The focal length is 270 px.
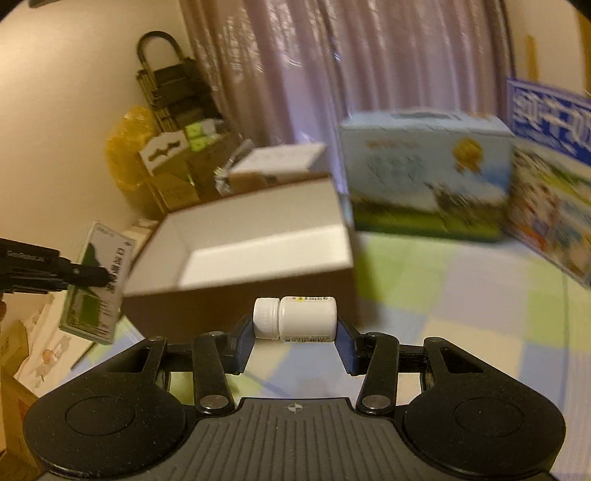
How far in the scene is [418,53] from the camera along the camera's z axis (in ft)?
2.995

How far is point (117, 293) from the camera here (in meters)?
0.257

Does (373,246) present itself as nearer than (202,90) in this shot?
Yes

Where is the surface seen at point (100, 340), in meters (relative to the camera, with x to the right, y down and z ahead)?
(-0.201, 0.087, 0.223)

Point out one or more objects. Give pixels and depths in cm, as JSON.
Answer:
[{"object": "small white pill bottle", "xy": [296, 319], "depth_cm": 13.2}, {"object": "checked tablecloth", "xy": [462, 296], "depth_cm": 34.1}, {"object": "green box", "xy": [90, 311], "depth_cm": 21.9}]

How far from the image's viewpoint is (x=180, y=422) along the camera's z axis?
48mm

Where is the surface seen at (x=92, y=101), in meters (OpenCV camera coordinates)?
(-1.183, -0.898, 1.087)

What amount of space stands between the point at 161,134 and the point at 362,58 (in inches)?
44.88

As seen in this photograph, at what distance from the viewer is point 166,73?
1393mm

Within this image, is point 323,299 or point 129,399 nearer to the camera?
point 129,399

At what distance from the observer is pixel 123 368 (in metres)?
0.068

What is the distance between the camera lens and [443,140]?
326 millimetres

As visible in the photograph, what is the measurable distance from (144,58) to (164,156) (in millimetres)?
772

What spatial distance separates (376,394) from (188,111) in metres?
1.986

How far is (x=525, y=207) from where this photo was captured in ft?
1.111

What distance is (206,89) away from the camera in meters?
1.643

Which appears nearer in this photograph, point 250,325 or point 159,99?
point 250,325

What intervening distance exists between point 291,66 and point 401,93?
61.2cm
